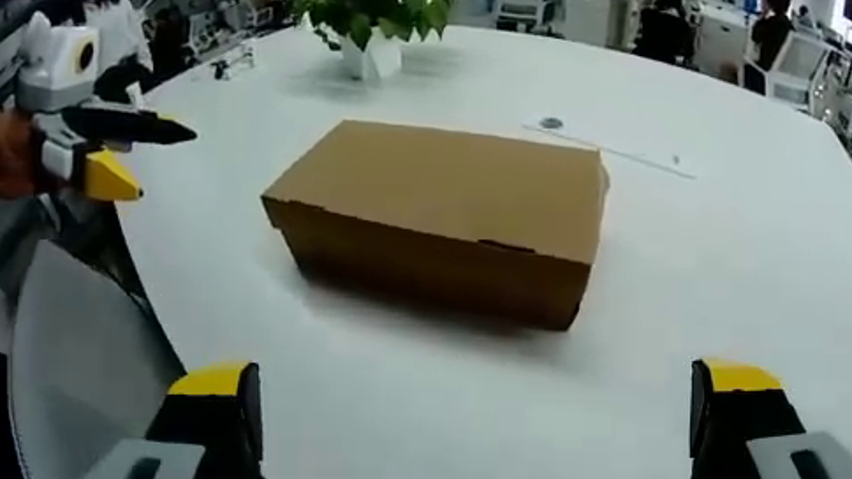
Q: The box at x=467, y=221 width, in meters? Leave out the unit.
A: 0.171
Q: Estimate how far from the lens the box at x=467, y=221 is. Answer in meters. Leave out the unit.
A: 0.279
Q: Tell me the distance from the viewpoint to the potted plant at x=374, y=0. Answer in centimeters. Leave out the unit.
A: 65.9
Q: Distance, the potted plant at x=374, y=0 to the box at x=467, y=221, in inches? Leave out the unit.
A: 23.9
